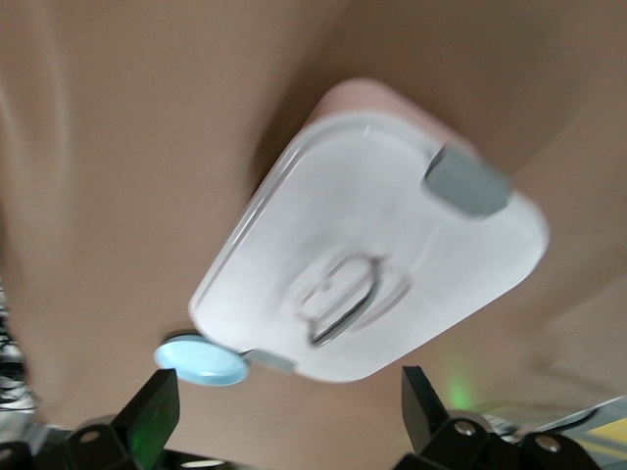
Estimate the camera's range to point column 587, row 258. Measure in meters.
Roughly 0.516 m

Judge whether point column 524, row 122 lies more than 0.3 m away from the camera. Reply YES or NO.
YES

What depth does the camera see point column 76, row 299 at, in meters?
Roughly 0.664 m

